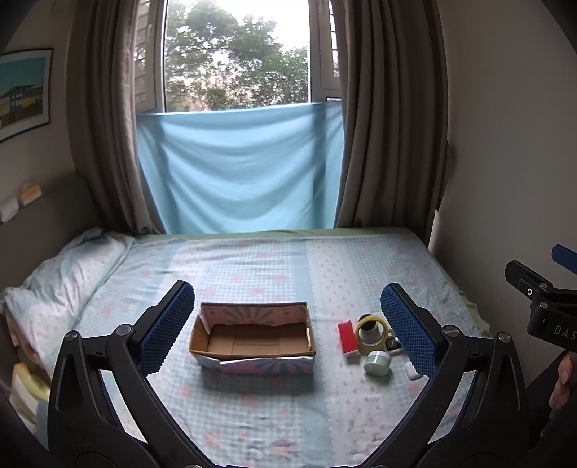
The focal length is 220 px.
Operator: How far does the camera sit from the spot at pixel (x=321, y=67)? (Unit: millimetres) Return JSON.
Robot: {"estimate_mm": 965}
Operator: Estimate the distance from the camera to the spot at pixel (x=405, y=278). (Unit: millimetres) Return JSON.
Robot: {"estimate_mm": 770}
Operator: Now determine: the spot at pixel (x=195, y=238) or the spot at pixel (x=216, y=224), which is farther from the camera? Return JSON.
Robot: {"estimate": "spot at pixel (x=216, y=224)"}
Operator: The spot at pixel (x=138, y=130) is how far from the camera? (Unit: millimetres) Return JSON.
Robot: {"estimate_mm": 1039}
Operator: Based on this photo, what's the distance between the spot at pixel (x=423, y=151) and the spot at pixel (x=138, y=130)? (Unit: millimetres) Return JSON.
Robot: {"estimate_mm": 1604}
